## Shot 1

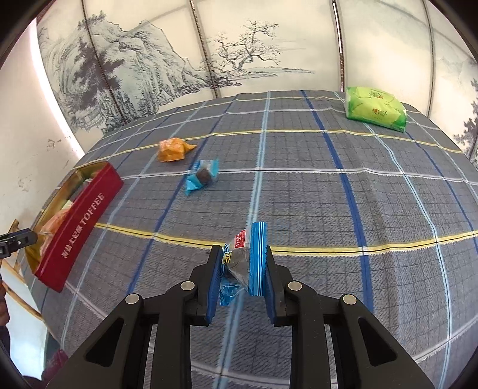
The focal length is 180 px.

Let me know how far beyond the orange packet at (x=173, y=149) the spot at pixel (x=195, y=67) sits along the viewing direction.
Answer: 296 mm
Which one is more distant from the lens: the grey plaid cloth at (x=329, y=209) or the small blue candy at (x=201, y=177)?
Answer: The small blue candy
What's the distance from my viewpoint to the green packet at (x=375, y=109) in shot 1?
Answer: 246 mm
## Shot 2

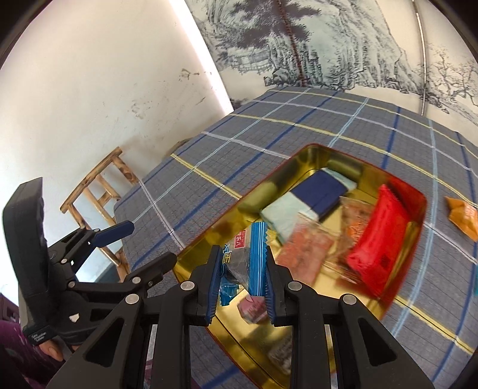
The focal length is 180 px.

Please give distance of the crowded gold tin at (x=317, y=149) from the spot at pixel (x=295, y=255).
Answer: 149 mm
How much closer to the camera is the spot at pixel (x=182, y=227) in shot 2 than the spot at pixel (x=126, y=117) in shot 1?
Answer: 447 mm
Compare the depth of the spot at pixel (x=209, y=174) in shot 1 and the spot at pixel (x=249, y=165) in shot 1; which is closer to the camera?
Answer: The spot at pixel (x=209, y=174) in shot 1
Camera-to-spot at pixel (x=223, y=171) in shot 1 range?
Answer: 240 mm
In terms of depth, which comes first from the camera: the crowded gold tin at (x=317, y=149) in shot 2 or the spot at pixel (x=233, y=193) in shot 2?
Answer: The crowded gold tin at (x=317, y=149) in shot 2
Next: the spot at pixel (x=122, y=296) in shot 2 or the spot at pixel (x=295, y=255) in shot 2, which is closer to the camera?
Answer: The spot at pixel (x=122, y=296) in shot 2
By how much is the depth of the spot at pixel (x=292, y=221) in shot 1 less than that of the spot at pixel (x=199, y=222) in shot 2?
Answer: 99 mm
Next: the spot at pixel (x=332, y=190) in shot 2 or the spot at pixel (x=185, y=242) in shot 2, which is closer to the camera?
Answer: The spot at pixel (x=332, y=190) in shot 2
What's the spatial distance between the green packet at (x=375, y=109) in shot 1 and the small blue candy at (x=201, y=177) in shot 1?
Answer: 339 mm
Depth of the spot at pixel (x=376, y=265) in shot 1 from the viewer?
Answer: 118 mm
